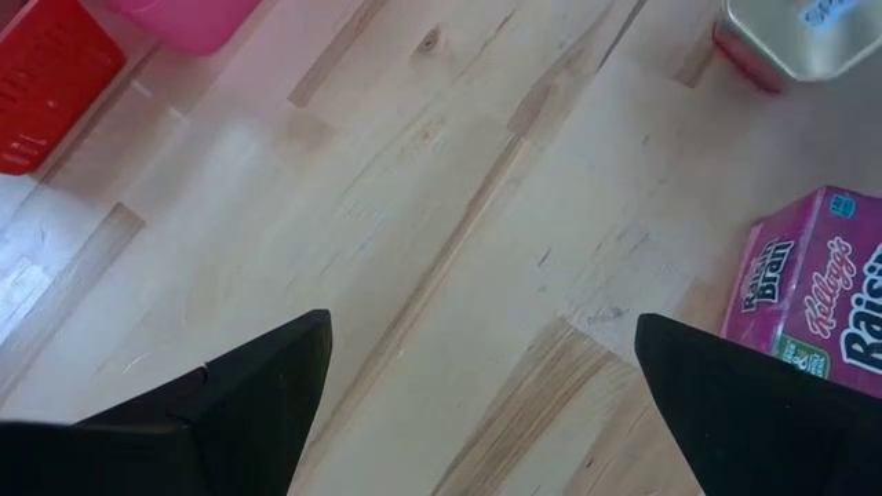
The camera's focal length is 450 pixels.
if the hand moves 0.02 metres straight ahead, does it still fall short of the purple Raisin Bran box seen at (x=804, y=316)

Yes

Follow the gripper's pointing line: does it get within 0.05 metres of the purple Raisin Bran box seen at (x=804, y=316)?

No

